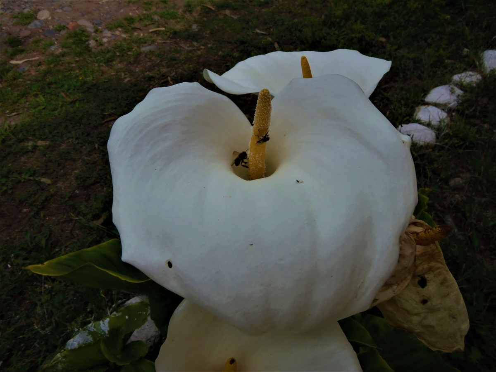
Between the calla lily spathe at pixel (266, 215) and the green leaf at pixel (99, 270), the one closer to the camera is the calla lily spathe.
The span of the calla lily spathe at pixel (266, 215) from edge to edge is 13.3 cm.
